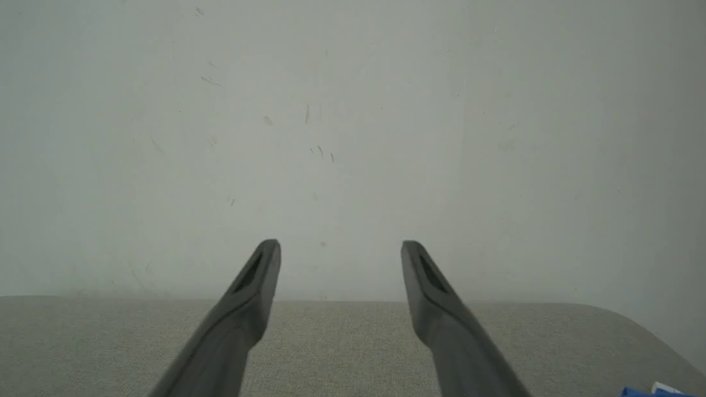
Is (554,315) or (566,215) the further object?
(566,215)

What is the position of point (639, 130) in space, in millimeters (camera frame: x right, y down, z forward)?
(406, -97, 455)

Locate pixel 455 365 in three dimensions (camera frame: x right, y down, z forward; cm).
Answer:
(2.2, 3.5, 6.7)

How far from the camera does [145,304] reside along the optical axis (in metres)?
0.444

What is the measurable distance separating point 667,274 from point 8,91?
3.723 feet

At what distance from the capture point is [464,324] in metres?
0.072

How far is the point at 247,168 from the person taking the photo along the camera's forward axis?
51.0cm

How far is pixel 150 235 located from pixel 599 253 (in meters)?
0.767

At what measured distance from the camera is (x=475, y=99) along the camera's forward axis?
17.96 inches

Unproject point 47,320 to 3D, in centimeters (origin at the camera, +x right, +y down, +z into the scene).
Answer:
(-41.6, 16.6, 40.0)

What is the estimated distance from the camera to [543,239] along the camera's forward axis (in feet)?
1.666

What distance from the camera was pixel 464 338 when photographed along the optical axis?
0.226ft

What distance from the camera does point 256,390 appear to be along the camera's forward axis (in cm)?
28.9

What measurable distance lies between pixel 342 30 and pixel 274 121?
0.521 ft

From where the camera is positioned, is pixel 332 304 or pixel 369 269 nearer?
pixel 332 304

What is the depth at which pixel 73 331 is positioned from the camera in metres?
0.378

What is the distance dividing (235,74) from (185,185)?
20.6cm

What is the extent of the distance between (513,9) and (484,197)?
0.841ft

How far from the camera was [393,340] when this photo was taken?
0.356m

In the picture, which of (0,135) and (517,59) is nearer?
(517,59)

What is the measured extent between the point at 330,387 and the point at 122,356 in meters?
0.238
